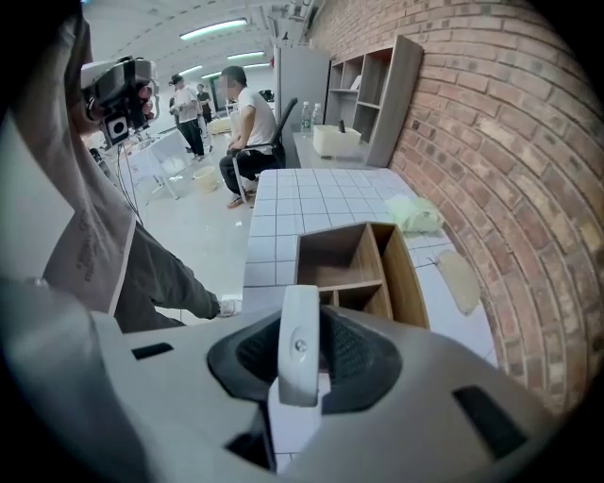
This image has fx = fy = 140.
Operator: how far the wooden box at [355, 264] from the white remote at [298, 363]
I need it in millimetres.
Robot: 217 millimetres
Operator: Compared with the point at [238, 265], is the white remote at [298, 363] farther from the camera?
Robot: no
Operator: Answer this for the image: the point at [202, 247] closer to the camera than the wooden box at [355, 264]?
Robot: no
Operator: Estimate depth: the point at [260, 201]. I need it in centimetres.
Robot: 39.7 centimetres
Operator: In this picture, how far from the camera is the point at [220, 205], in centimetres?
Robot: 143.1 centimetres
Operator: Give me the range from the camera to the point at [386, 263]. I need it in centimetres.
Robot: 23.1 centimetres
